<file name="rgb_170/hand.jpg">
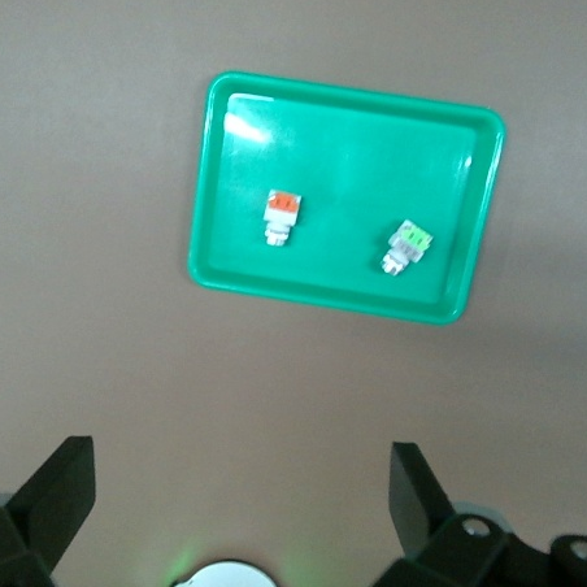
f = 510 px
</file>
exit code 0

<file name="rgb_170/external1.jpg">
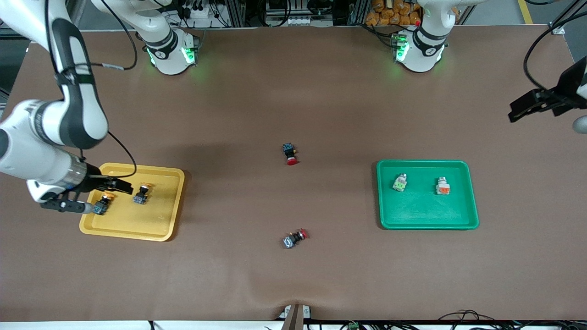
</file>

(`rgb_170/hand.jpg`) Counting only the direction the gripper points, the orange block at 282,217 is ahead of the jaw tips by 43.2 centimetres.
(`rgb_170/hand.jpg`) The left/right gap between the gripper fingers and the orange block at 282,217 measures 1.9 centimetres to the right.
